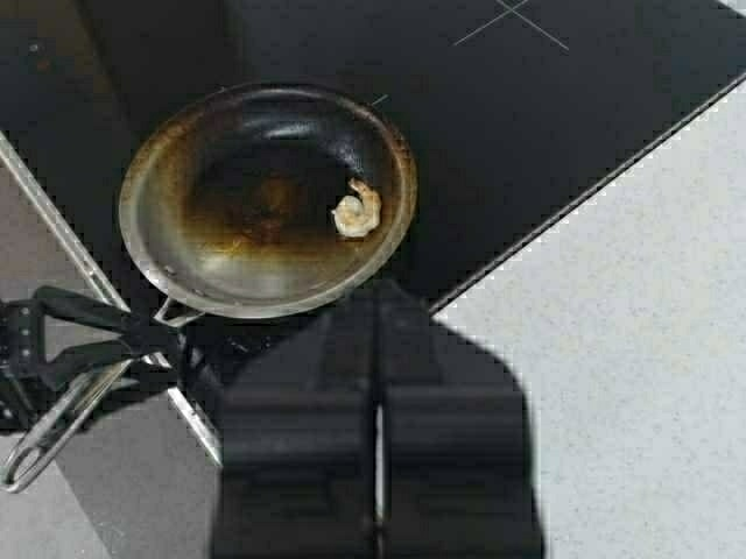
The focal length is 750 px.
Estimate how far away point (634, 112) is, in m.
0.580
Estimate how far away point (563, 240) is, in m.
0.525
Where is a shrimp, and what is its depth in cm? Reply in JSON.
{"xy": [356, 214], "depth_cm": 51.9}
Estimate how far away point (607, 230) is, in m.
0.530
